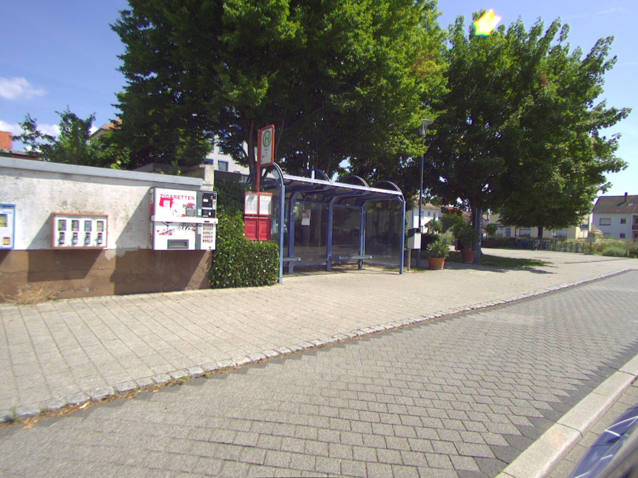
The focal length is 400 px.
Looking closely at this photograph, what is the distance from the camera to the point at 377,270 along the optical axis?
11.9m

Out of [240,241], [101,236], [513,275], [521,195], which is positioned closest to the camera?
[101,236]

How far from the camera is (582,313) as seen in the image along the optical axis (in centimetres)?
744

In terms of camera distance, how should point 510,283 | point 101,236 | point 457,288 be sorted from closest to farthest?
point 101,236 → point 457,288 → point 510,283

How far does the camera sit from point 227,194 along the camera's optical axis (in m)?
8.15

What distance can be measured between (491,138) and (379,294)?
1038cm

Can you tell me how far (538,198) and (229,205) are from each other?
14719 millimetres

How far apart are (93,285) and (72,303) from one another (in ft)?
1.70

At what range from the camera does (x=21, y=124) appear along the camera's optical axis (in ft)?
26.7

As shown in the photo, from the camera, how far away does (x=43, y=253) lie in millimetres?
5607

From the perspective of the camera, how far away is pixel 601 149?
17799 millimetres

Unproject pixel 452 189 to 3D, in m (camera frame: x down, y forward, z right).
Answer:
(-2.03, 17.16, 5.68)

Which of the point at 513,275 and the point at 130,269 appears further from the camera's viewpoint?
the point at 513,275

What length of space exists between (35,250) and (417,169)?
14.0 m

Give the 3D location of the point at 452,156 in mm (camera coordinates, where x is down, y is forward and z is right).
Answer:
(-3525, 17815, 5886)

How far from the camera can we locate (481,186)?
1631cm

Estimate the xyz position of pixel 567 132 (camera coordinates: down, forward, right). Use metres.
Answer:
(-3.95, 15.72, 9.56)

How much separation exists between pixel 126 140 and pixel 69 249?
445cm

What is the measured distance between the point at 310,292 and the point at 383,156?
9676 millimetres

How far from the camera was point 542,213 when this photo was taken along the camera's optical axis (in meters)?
39.4

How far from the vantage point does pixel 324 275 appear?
10.0 metres

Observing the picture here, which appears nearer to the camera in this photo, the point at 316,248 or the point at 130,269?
the point at 130,269

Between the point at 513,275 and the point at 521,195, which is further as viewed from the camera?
the point at 521,195
